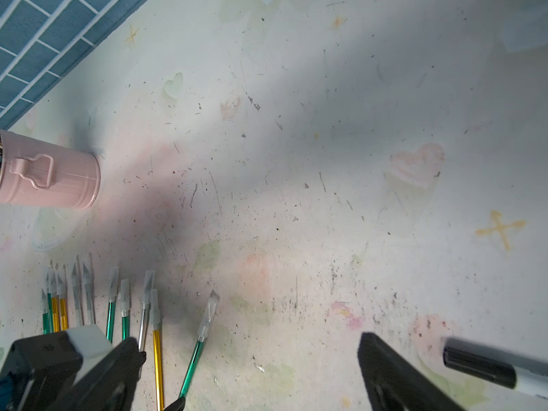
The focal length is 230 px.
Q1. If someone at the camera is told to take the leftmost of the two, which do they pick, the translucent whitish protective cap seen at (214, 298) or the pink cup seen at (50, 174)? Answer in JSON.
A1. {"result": "the pink cup"}

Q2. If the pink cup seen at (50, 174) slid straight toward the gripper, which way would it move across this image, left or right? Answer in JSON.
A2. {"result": "right"}

